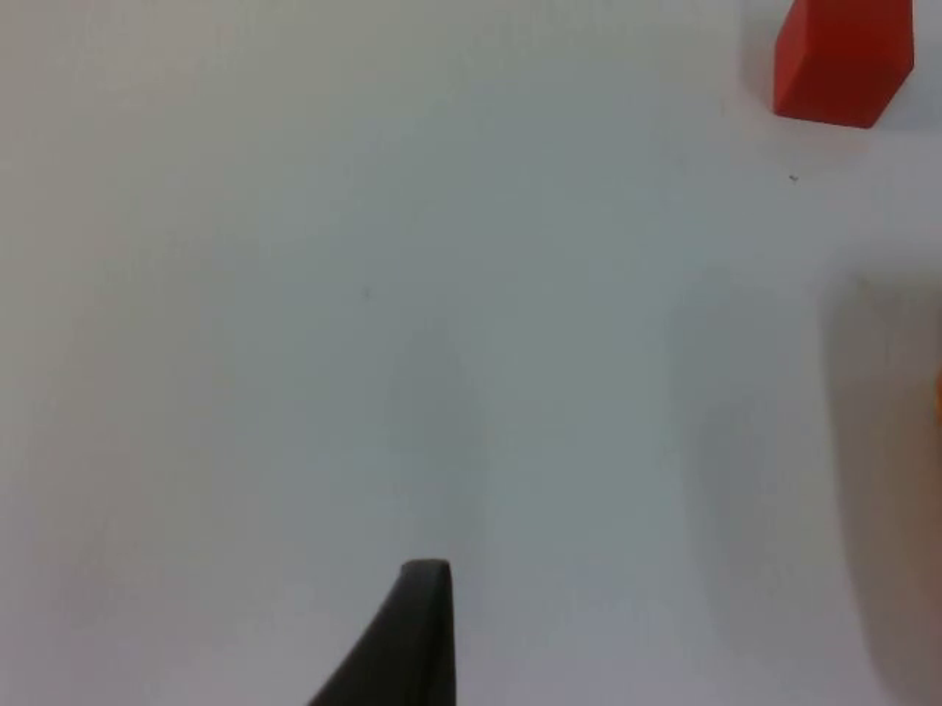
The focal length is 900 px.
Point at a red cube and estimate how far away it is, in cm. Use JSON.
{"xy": [842, 59], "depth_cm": 41.5}
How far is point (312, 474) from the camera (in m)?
0.38
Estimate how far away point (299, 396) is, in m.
0.40
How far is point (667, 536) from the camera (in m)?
0.38
